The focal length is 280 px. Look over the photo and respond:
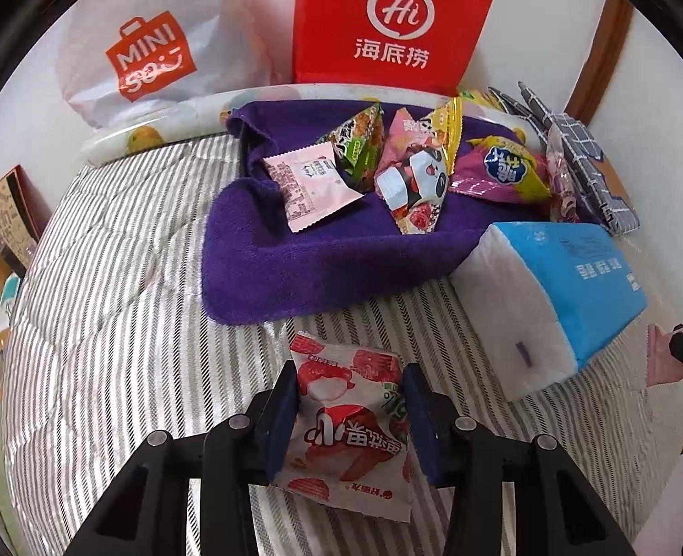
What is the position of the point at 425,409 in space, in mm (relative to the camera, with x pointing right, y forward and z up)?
(26, 79, -41)

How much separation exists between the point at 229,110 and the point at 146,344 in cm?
23.0

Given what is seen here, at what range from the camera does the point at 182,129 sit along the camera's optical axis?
23.0 cm

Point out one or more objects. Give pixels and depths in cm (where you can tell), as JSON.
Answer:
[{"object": "striped bed", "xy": [108, 270]}, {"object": "purple towel", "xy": [300, 260], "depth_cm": 12.7}, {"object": "red-and-white strawberry snack packet", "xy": [347, 426], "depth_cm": 9.0}]

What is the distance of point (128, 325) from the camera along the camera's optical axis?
0.429 ft

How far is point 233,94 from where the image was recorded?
0.755 ft

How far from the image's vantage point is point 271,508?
0.089m

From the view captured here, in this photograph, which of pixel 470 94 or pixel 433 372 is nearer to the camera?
pixel 433 372

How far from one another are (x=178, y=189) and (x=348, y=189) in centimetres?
14.6

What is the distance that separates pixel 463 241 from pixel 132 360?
197mm

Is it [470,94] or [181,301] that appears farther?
[470,94]

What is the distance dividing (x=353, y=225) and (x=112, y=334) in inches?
6.75

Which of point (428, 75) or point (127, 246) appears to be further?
point (428, 75)

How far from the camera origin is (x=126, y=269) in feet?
0.502

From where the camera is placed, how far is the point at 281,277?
0.129m

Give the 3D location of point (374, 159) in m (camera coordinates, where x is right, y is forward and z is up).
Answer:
(0.023, 0.187, 0.084)

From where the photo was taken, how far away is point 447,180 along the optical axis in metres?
0.164

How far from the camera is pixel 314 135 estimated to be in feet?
0.847
